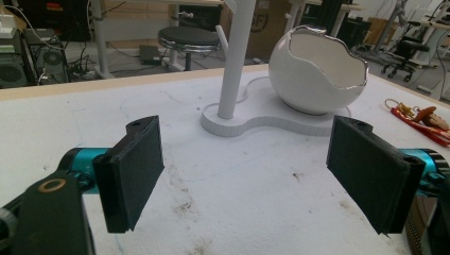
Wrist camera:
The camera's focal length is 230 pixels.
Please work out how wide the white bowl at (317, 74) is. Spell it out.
twelve centimetres

